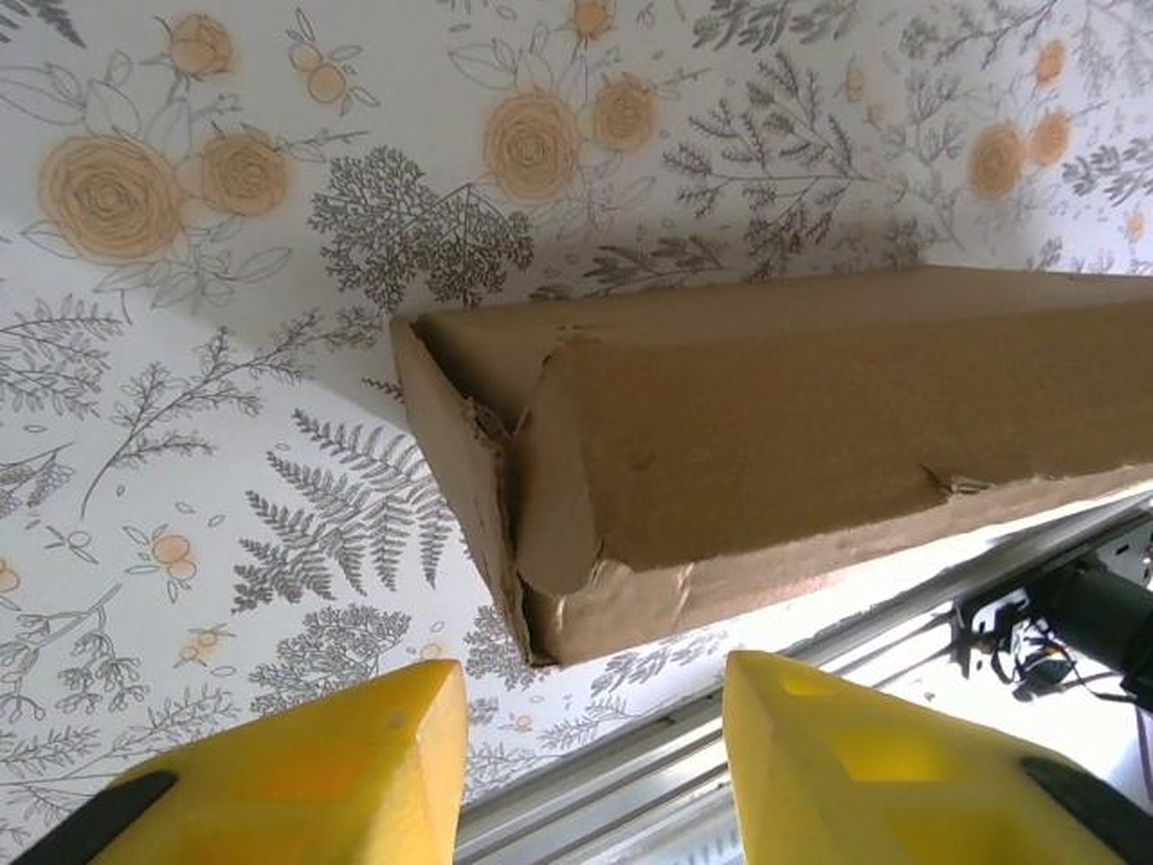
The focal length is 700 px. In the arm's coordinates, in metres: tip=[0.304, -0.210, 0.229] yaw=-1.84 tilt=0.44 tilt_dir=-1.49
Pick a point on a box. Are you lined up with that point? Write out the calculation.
Box: pixel (658, 464)
Where the gripper would land: (373, 376)
Gap right in the image ≈ 0.031 m
Gap up in the image ≈ 0.015 m (measured in the arm's xy plane; from this camera angle, the point appears below the landing spot)
Image right, in the arm's axes = (cos(yaw), sin(yaw)) = (cos(-1.84), sin(-1.84)) = (-0.266, -0.964)
Image up, in the arm's axes = (-sin(yaw), cos(yaw)) = (0.964, -0.266)
Move = gap right × image right + gap up × image up = 0.031 × (-0.266, -0.964) + 0.015 × (0.964, -0.266) = (0.006, -0.034) m
Goal = tip + move = (0.304, -0.210) + (0.006, -0.034) = (0.310, -0.244) m
Distance to move = √(0.006² + (-0.034)²) = 0.035 m
Lined up (within 0.02 m)? 0.035 ≥ 0.02, so no
